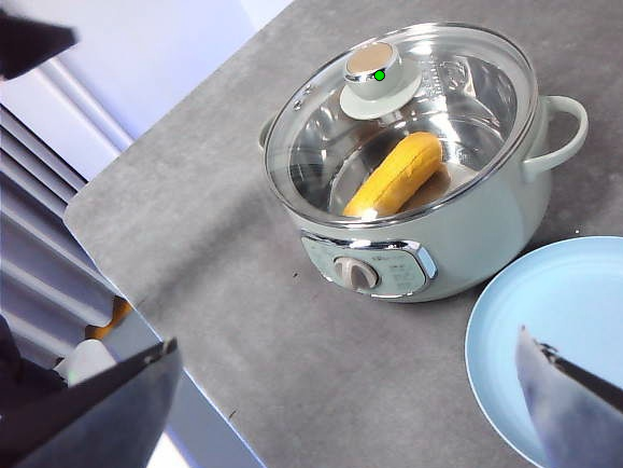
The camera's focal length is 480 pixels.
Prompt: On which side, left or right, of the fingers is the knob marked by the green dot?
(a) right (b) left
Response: a

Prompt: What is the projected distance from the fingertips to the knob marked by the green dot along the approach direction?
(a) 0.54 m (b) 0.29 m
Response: b

